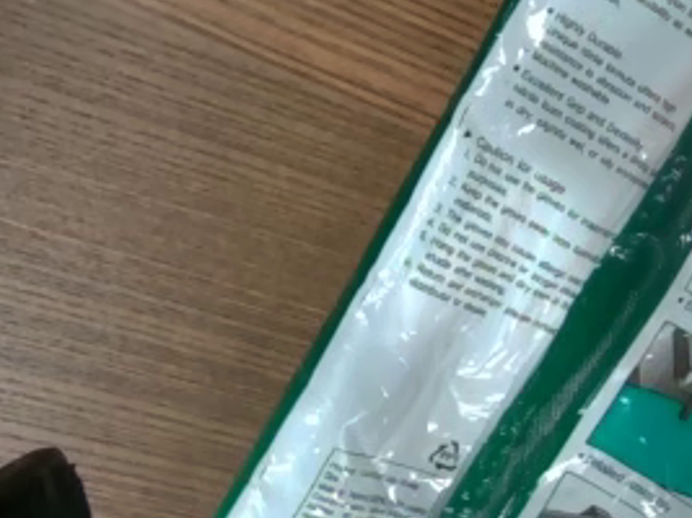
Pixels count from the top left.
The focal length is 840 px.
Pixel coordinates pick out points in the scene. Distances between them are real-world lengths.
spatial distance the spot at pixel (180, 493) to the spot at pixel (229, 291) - 0.05 metres
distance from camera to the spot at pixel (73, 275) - 0.21 metres
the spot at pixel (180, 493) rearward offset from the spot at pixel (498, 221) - 0.03 metres
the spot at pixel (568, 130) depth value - 0.19 metres
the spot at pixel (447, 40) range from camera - 0.20 metres
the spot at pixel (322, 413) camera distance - 0.21 metres
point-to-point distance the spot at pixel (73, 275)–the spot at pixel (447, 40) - 0.10 metres
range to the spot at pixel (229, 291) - 0.21 metres
